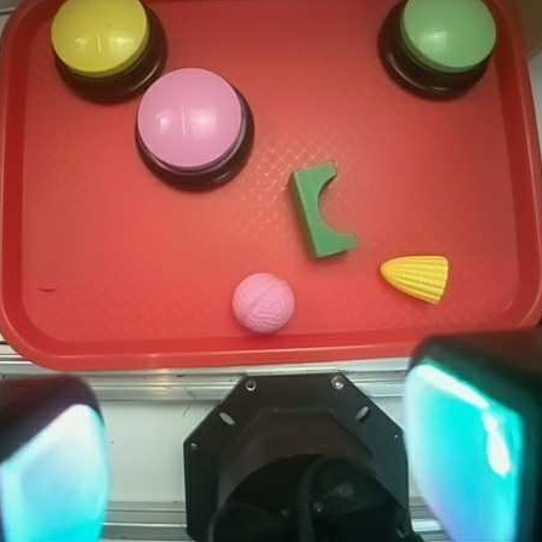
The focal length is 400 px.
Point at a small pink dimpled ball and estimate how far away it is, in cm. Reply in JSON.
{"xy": [263, 303], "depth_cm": 25.7}
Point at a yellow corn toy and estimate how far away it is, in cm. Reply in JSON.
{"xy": [417, 278], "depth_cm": 27.0}
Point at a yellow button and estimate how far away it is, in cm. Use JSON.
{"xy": [103, 35], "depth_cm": 26.6}
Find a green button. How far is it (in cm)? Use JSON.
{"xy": [446, 33], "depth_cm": 27.8}
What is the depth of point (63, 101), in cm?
29.9
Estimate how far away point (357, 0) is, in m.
0.31
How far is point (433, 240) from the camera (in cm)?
29.3
